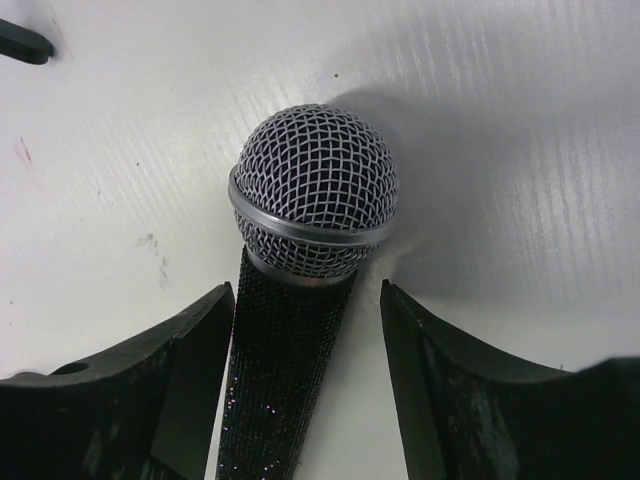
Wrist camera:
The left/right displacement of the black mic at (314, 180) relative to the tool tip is 0.4 centimetres right.
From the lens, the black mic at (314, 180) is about 10.0 centimetres away.
